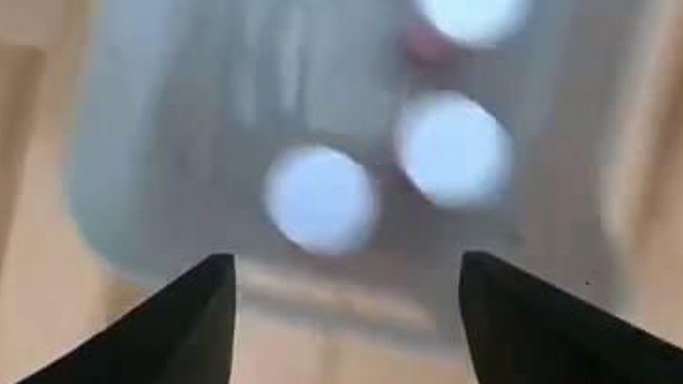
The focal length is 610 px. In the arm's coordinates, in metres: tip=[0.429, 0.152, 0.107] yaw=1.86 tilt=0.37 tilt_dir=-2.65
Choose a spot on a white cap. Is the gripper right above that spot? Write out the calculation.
White cap: pixel (320, 193)
Spot straight below the gripper: (356, 243)
Gap right in the picture: about -0.010 m
Gap up in the picture: about 0.013 m
Picture right, in the arm's axes = (cos(yaw), sin(yaw)) = (cos(1.86), sin(1.86)) = (-0.285, 0.958)
Picture up, in the arm's axes = (-sin(yaw), cos(yaw)) = (-0.958, -0.285)
Move = gap right * picture right + gap up * picture up = -0.010 * (-0.285, 0.958) + 0.013 * (-0.958, -0.285) = (-0.010, -0.013) m
New position = tip + move = (0.429, 0.152) + (-0.010, -0.013) = (0.419, 0.139) m
Length of the move = sqrt((-0.010)^2 + (-0.013)^2) = 0.016 m
Lined up (within 0.02 m)? 0.016 < 0.02, so yes
